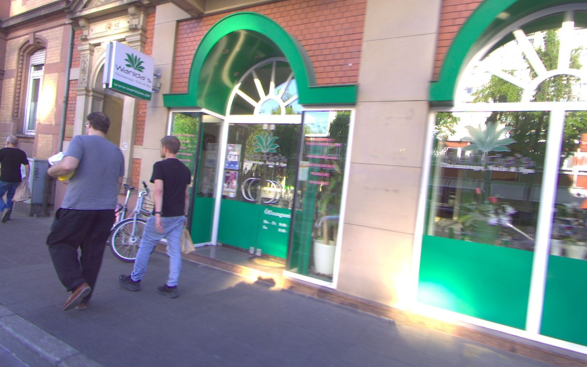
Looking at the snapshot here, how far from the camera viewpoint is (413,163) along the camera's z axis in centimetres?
362

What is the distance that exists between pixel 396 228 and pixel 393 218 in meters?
0.12

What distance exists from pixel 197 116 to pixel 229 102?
60 cm

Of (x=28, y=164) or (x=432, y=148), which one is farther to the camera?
(x=28, y=164)

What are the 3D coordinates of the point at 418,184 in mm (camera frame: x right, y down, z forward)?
(1393, 12, 3577)

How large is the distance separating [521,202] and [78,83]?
11.8 metres

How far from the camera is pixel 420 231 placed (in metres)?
3.70

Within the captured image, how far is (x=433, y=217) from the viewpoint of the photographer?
3.86 m

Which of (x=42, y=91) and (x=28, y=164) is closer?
(x=28, y=164)

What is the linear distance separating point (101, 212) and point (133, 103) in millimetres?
3839

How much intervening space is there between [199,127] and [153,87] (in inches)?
50.6

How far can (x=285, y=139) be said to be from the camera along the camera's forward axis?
1046 centimetres

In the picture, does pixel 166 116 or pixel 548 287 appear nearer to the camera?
pixel 548 287

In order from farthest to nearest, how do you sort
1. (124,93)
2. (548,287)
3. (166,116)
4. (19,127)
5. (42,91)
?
(19,127)
(42,91)
(166,116)
(124,93)
(548,287)

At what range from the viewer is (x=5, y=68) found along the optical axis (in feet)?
30.1

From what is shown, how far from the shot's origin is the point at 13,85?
891 centimetres

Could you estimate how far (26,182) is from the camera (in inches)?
270

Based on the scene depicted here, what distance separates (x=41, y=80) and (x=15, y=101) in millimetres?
975

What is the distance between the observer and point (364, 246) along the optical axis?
150 inches

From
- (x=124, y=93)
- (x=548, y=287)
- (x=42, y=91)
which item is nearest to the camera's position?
(x=548, y=287)

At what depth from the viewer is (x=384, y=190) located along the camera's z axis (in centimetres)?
375

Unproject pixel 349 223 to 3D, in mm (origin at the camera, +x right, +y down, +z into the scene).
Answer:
(681, 479, 3930)

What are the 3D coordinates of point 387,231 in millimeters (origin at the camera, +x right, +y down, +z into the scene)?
(1102, 547, 3735)
